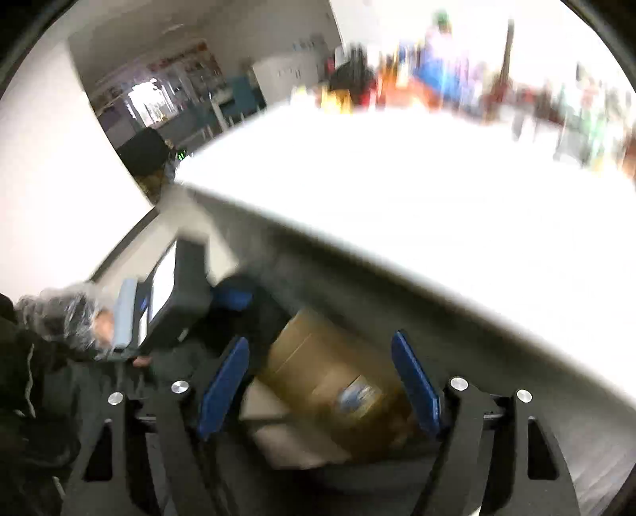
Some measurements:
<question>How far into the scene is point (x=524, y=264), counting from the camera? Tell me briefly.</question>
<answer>Point (x=524, y=264) has a depth from the camera of 0.120 m.</answer>
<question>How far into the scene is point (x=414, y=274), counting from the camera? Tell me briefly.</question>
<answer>Point (x=414, y=274) has a depth from the camera of 0.140 m.</answer>
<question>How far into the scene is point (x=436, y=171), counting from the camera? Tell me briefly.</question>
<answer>Point (x=436, y=171) has a depth from the camera of 0.197 m.</answer>
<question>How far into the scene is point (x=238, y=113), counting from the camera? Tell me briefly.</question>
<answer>Point (x=238, y=113) has a depth from the camera of 3.194 m.</answer>
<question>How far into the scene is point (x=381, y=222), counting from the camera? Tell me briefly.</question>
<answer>Point (x=381, y=222) has a depth from the camera of 0.173 m.</answer>
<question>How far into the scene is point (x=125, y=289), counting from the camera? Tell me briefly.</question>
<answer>Point (x=125, y=289) has a depth from the camera of 0.190 m.</answer>
